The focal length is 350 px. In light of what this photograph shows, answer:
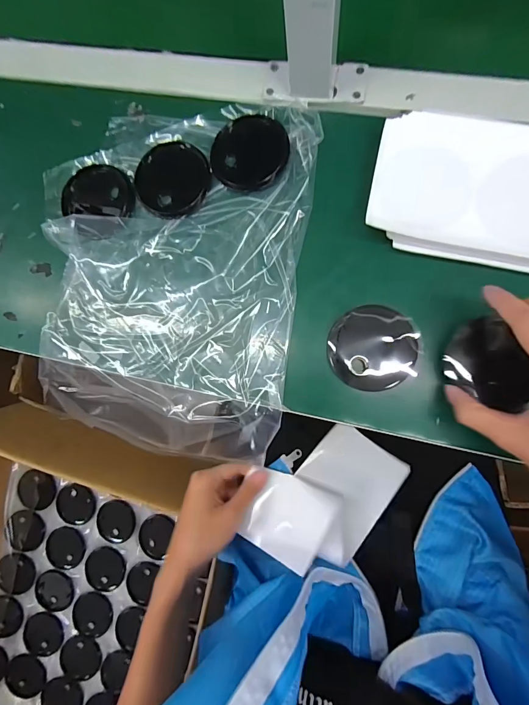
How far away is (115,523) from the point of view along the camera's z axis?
66.5 cm

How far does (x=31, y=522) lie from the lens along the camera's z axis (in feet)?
2.241

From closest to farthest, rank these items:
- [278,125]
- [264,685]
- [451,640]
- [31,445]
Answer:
[264,685] < [451,640] < [278,125] < [31,445]

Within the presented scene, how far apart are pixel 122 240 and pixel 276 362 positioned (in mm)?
202

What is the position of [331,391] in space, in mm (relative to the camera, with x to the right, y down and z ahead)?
(64, 38, 338)

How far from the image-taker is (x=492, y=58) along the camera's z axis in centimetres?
70.1

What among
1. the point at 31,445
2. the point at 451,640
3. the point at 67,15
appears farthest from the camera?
the point at 67,15

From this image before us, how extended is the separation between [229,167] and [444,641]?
466 millimetres

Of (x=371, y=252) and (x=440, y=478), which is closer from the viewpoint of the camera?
(x=371, y=252)

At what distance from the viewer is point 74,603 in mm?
662

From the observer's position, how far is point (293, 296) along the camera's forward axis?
339 mm

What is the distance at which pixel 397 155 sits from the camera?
31.8cm

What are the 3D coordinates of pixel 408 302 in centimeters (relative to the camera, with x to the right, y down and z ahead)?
(13.6, -4.7, 33.4)

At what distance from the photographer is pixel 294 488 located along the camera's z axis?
0.443m

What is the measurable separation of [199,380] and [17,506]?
609mm

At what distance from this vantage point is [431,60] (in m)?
0.745

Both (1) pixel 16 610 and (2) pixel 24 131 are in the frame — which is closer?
(2) pixel 24 131

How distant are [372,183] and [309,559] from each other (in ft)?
1.263

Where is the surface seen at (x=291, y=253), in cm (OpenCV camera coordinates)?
(2.5, -9.4, 33.8)

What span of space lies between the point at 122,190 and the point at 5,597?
0.787m

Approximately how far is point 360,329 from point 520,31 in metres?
0.800

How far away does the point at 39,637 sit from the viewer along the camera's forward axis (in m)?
0.672

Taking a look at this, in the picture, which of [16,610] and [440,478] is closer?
[440,478]
